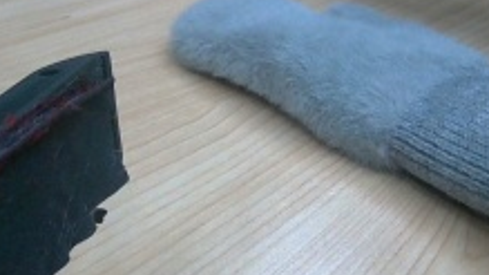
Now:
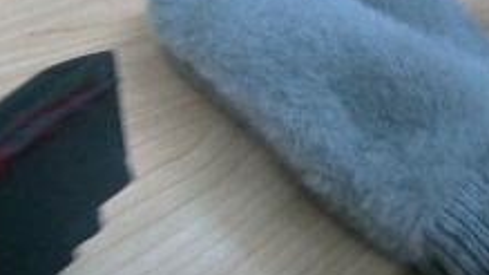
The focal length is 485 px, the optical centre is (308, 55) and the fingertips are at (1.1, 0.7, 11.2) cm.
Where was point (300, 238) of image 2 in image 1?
[299, 163]
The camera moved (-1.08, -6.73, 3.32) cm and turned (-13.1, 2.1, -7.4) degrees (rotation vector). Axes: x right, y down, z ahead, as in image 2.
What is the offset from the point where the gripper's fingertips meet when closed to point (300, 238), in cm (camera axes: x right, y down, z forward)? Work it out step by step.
In image 1: (299, 163)
Lens distortion: small
Without the rotation = (299, 163) rotated by (13.1, -2.1, 7.4) degrees = (275, 48)
Disparity in y = 48 - 238 = -190 px
Pixels from centre = 48 - 55 = -7 px
Depth = (focal length · move down - pixels from centre · move ahead) / disparity = (485 · (-6.73) - (-7) · 3.32) / (-190) = (-3264.05 - (-23.24)) / (-190) = -3240.81 / (-190) = 17.1 cm
Right of the camera = (x - centre x) · depth / focal length = (300 - 308) · 17.1 / 485 = -0.3 cm
Down from the camera = (y - centre y) · depth / focal length = (238 - 55) · 17.1 / 485 = 6.5 cm
From the fingertips = (right, down, depth) - fingertips = (-0.3, 6.5, 17.1) - (1.1, 0.7, 11.2) = (-1.4, 5.8, 5.9) cm
Between the fingers? no
